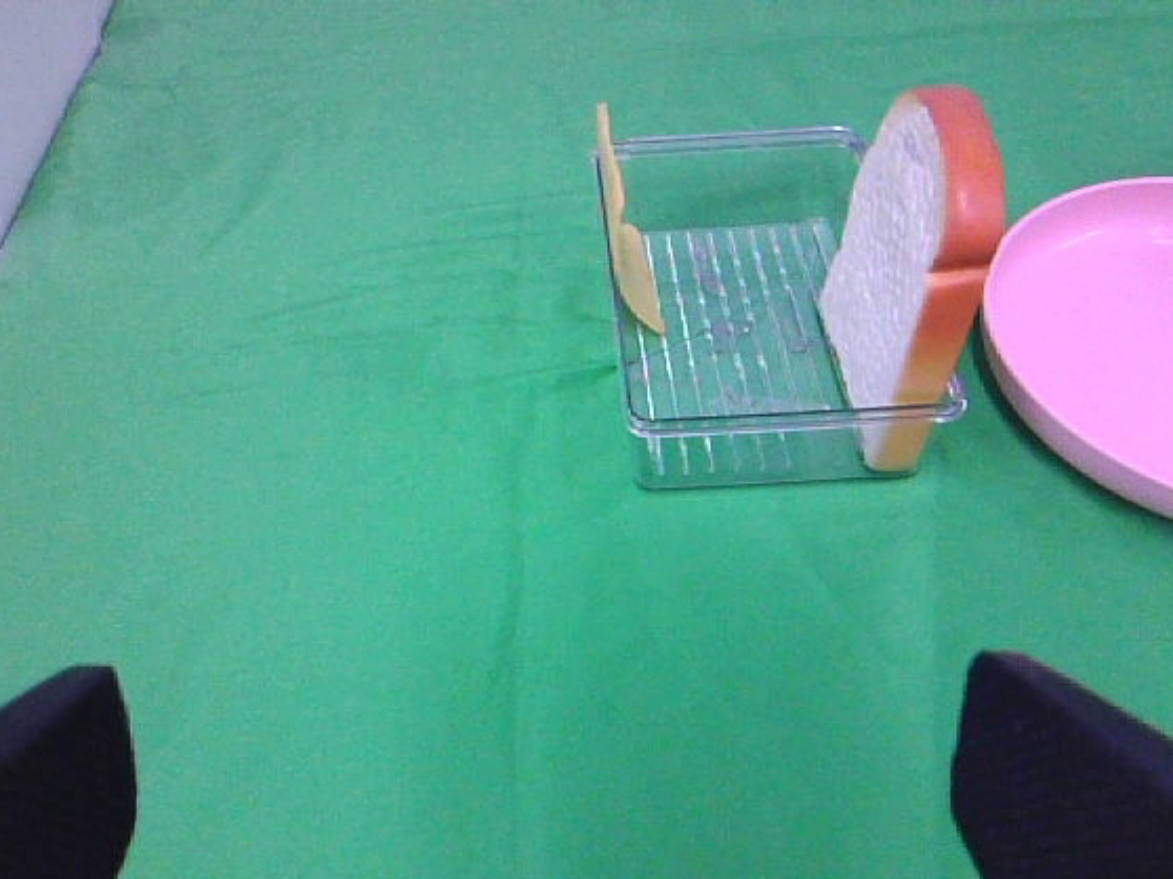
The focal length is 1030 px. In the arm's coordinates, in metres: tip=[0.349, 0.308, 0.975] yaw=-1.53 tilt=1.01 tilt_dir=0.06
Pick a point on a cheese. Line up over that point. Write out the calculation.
Cheese: at (883, 253)
Going straight down, the gripper lands: below the image
Error right in the image ≈ 0.133 m
Error up in the image ≈ 0.265 m
Image right, in the arm's axes = (cos(yaw), sin(yaw)) = (cos(-1.53), sin(-1.53)) = (0.041, -0.999)
Image up, in the arm's axes = (-sin(yaw), cos(yaw)) = (0.999, 0.041)
Move = error right · image right + error up · image up = 0.133 · (0.041, -0.999) + 0.265 · (0.999, 0.041) = (0.270, -0.122) m
Goal = tip + move = (0.349, 0.308) + (0.270, -0.122) = (0.619, 0.186) m
Length of the move = √(0.270² + (-0.122)²) = 0.296 m
Lined up already (within 0.02 m)? 0.296 ≥ 0.02, so no
